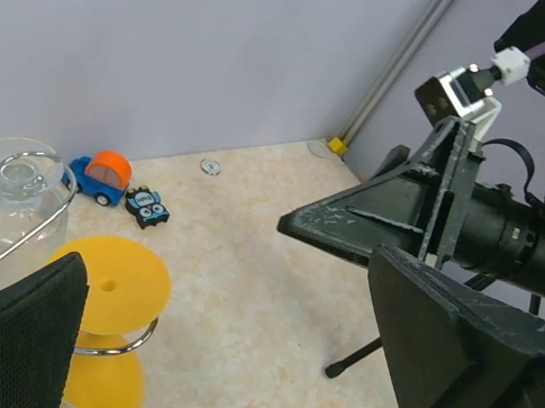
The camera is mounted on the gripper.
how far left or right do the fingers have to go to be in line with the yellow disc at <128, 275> left: 0.064 metres
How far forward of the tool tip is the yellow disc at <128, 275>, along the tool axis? 0.071 metres
